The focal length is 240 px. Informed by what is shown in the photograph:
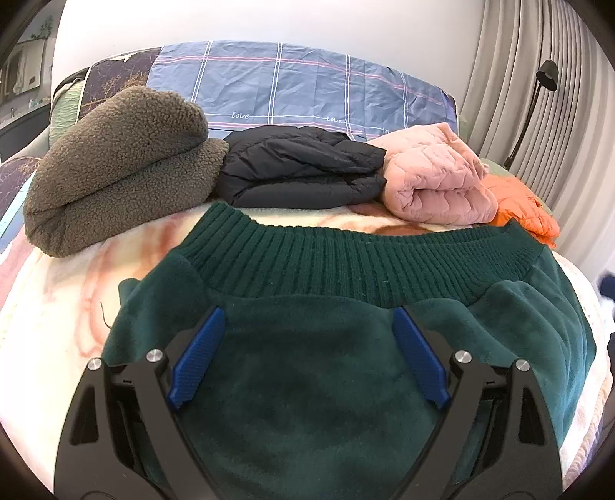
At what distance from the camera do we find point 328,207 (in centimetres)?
29.4

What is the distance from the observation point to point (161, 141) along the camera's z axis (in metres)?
0.190

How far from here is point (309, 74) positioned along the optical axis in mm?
803

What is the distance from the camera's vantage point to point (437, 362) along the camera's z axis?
69mm

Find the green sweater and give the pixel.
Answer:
[327, 365]

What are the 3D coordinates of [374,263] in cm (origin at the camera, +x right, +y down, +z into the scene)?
(4.8, 1.3, 16.6)

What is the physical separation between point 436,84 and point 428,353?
1645mm

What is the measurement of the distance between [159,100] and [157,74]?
894 millimetres

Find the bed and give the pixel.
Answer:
(58, 300)

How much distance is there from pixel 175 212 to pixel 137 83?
3.100ft

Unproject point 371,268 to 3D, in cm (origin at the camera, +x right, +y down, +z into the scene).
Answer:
(4.5, 1.6, 16.2)

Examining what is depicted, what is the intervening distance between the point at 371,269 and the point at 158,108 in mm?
233

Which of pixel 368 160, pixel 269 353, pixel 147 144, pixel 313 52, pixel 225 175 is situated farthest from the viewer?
pixel 313 52

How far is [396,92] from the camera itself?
902 millimetres

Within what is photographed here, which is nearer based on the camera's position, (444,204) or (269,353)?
(269,353)

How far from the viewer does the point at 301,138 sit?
30.0 cm

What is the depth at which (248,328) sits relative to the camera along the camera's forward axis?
116mm

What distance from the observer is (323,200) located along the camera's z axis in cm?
28.7
